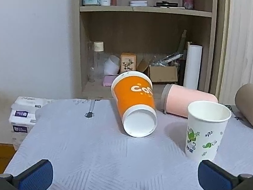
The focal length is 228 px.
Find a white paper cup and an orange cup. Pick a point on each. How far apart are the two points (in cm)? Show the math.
White paper cup: pixel (207, 130), depth ≈ 31.8 cm
Orange cup: pixel (135, 103), depth ≈ 40.5 cm
Difference in the image plane ≈ 10.9 cm
Depth difference = 40.5 - 31.8 = 8.7 cm
Straight-line distance = √(difference in the image plane² + depth difference²) = √(10.9² + 8.7²) = 13.9 cm
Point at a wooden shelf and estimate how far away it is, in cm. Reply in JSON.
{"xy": [146, 9], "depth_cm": 74.1}
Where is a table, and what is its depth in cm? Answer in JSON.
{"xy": [108, 164], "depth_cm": 34.0}
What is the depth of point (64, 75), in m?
1.205
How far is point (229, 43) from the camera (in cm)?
70.6
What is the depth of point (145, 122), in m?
0.408
